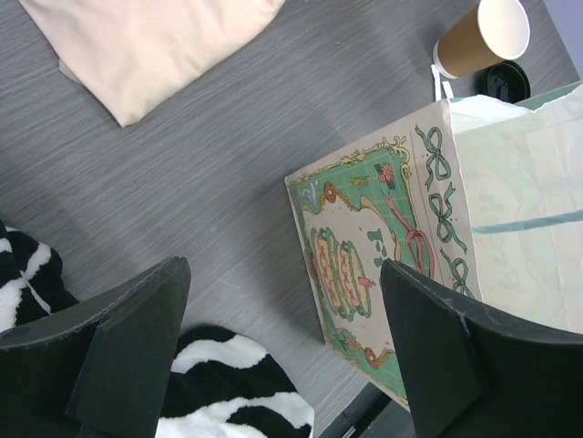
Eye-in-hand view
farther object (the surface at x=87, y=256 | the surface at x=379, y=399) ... surface at x=379, y=399
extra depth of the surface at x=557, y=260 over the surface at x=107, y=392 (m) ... 0.168
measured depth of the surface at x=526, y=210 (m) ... 0.263
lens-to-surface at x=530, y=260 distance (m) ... 0.270
